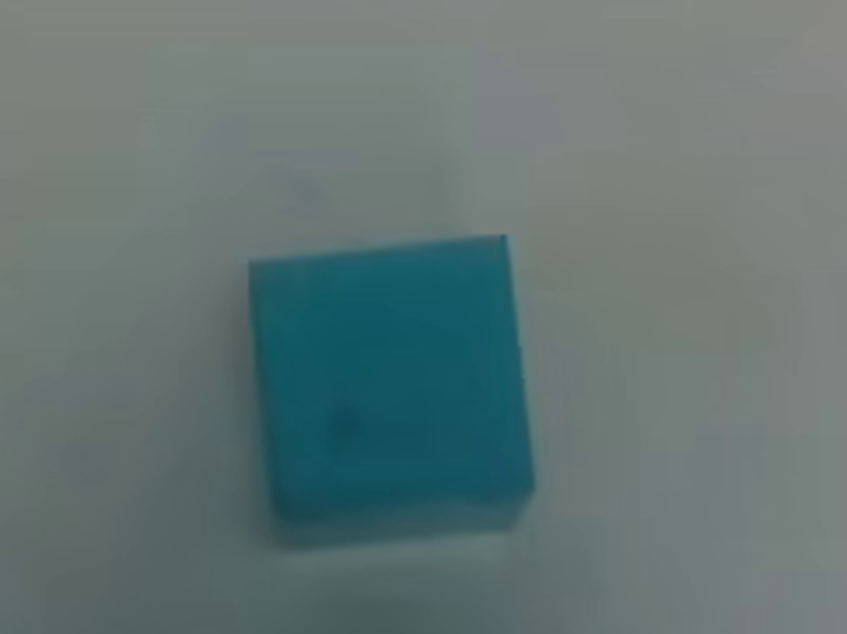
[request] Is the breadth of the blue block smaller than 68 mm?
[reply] Yes
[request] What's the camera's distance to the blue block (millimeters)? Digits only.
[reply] 323
